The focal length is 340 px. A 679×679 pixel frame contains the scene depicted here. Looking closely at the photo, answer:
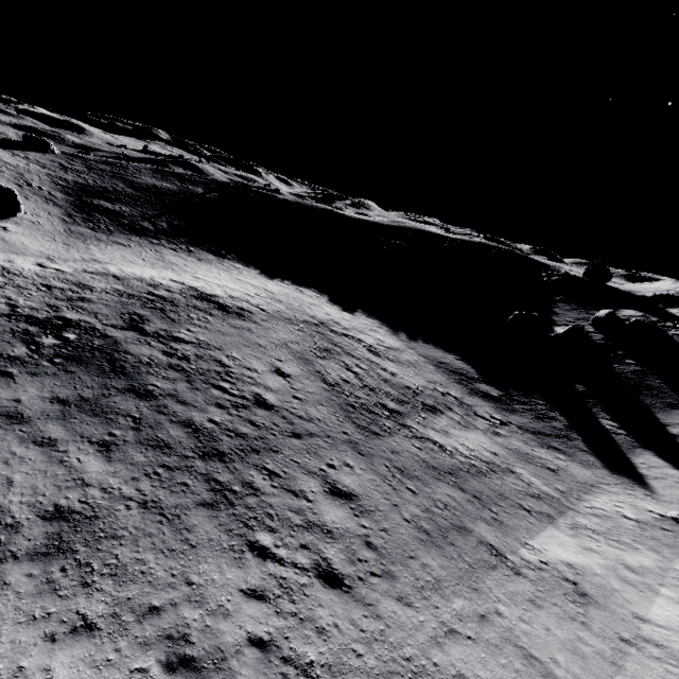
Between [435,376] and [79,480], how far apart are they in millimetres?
21303

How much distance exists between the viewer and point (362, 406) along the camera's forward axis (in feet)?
60.4

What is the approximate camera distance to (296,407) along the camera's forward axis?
16.6 meters

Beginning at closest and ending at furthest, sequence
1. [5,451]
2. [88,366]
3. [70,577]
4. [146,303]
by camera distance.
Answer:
[70,577] → [5,451] → [88,366] → [146,303]

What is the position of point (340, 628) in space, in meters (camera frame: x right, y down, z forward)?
(0.01, 7.58, 8.90)

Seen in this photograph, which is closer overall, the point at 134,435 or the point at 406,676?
the point at 406,676

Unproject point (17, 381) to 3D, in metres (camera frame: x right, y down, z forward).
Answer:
(-12.44, 1.62, 13.12)

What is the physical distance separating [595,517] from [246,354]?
19174 mm

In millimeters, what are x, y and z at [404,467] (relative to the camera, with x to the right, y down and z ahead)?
(2932, 5746, 15258)

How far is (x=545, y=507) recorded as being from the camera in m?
15.8

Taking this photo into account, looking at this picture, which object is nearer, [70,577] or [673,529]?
[70,577]

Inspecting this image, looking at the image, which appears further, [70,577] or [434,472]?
[434,472]

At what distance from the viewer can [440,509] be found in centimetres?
1371

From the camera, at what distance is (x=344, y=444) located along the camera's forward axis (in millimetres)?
15383

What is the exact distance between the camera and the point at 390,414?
1869 cm

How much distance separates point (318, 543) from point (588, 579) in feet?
33.3

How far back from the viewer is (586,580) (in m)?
12.4

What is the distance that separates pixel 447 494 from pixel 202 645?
10.3 meters

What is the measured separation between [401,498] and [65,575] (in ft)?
34.8

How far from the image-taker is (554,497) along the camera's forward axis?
1664 cm

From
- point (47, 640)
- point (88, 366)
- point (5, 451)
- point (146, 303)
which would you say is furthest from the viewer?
point (146, 303)

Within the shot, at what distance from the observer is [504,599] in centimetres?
1098

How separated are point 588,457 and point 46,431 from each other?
85.8ft
